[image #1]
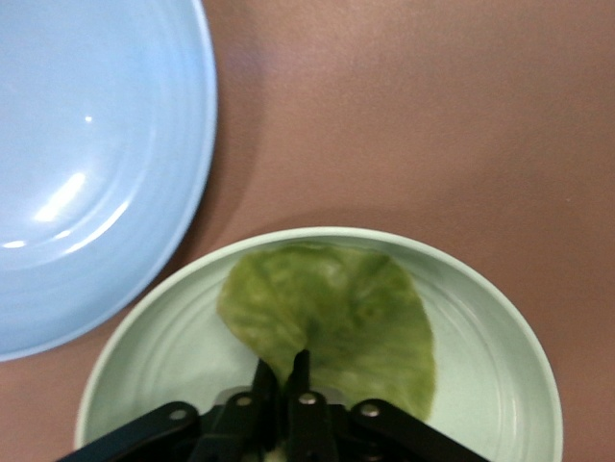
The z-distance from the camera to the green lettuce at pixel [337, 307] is 6.0 inches.
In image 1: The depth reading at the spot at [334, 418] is 4.5 inches.
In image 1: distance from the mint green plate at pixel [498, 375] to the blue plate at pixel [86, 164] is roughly 7.6 inches
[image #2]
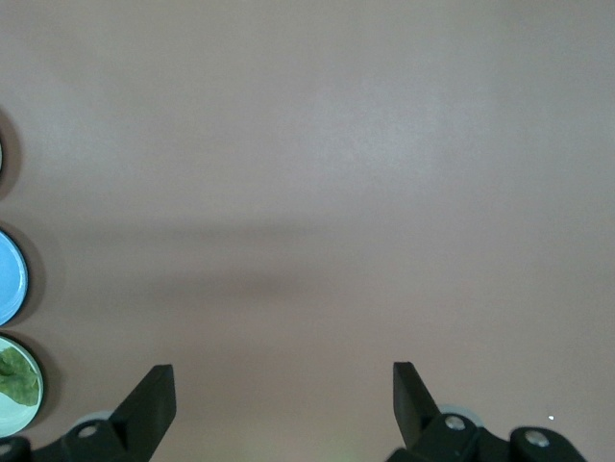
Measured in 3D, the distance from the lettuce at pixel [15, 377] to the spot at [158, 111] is 21.1 inches.
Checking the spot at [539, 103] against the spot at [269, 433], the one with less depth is the spot at [539, 103].
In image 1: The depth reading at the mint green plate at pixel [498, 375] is 6.2 inches.
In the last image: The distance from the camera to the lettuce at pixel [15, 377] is 25.8 inches.
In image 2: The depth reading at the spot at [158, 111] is 23.3 inches.
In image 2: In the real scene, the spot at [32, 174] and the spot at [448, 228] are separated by 27.3 inches, point to point.
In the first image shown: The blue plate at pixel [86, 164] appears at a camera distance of 5.9 inches.
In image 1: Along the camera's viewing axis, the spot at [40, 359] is 6.6 inches out.
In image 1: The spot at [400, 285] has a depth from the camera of 5.9 inches.
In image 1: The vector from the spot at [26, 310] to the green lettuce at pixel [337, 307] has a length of 5.0 inches.
